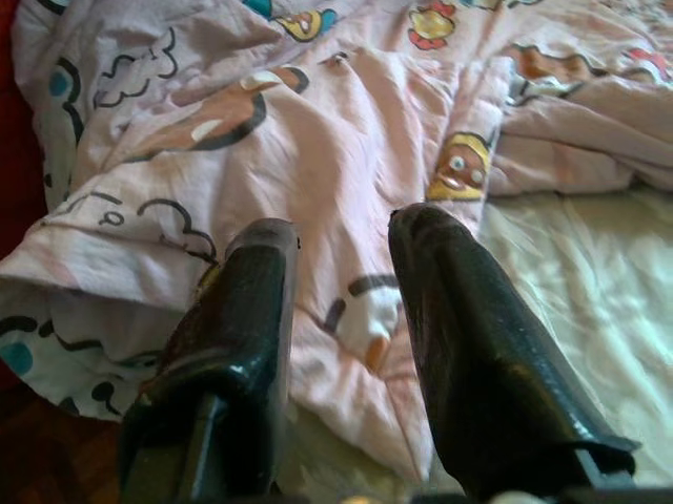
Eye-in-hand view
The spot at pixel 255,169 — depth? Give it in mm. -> ~304 millimeters.
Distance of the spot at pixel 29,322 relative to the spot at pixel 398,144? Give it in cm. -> ~31.9 centimeters.
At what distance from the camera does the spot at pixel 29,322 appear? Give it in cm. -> ~32.3 centimeters.
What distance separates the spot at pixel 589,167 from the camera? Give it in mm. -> ~361 millimeters.
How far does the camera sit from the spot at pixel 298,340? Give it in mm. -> ~261 millimeters.
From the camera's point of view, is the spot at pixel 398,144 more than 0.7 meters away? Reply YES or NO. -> NO.
